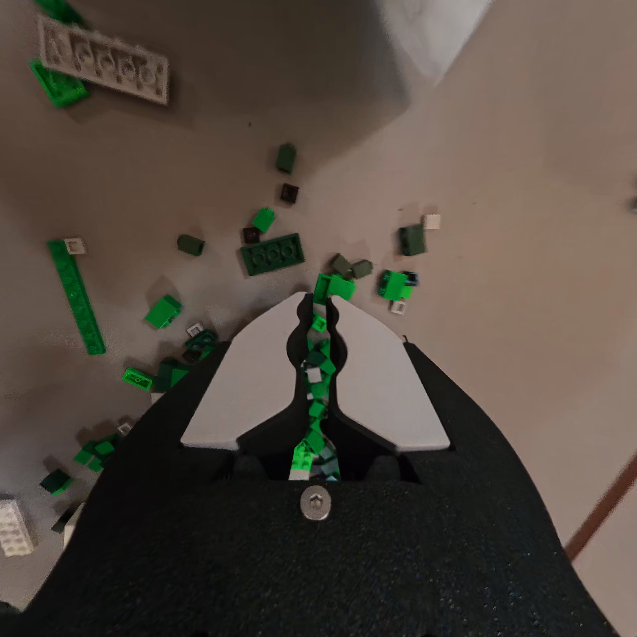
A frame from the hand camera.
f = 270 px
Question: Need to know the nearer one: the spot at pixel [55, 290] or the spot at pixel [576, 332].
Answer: the spot at pixel [55, 290]

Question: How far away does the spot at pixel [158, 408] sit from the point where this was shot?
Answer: 7.1 centimeters

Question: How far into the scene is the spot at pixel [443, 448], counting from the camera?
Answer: 6.3 centimeters

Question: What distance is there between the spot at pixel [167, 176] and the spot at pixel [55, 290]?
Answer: 8.9 centimeters

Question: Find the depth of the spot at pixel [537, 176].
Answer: 14.8 centimeters

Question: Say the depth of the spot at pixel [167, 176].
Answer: 13.4 centimeters

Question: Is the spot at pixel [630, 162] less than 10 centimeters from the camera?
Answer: no

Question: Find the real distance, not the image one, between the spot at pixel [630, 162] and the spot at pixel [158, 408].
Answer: 25.6 centimeters

